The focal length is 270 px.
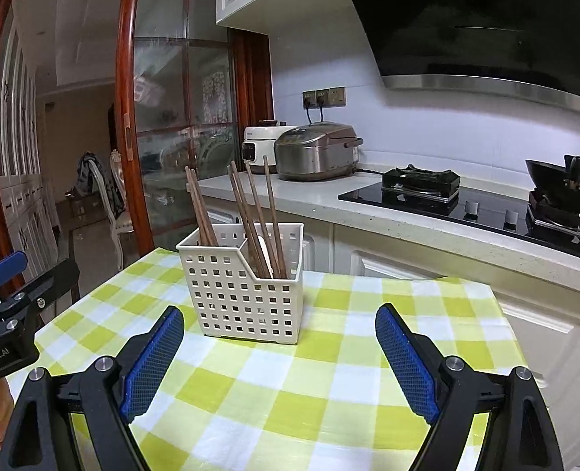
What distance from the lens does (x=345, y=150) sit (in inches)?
38.08

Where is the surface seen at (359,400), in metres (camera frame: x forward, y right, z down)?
(0.251, 0.079, 0.184)

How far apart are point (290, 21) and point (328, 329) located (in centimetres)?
143.3

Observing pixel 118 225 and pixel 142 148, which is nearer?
pixel 142 148

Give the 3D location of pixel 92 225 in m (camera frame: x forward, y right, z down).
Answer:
(3.598, -3.300, -0.172)

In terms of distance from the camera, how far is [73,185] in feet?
12.751

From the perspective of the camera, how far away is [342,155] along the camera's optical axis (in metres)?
0.968

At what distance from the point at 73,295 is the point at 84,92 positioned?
13.782 ft

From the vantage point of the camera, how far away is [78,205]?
4197mm

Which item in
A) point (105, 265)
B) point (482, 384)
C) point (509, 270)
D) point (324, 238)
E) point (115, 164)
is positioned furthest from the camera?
point (115, 164)

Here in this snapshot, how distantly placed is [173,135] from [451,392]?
1.416 m

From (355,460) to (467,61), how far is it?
1.037 meters

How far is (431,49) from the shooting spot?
2.126ft

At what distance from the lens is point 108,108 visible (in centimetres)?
392.9

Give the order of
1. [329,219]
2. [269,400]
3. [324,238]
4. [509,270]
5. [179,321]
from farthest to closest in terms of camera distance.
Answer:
1. [324,238]
2. [329,219]
3. [509,270]
4. [269,400]
5. [179,321]

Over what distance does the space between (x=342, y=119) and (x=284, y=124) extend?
0.287 meters

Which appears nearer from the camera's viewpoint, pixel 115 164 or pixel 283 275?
pixel 283 275

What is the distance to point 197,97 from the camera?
4.069 ft

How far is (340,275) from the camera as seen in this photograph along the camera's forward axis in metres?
0.513

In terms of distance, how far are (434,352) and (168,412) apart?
289 millimetres

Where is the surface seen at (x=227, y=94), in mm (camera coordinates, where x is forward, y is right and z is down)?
(1375, -355, -821)

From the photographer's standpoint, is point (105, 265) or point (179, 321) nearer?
point (179, 321)

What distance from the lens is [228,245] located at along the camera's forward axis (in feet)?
1.255
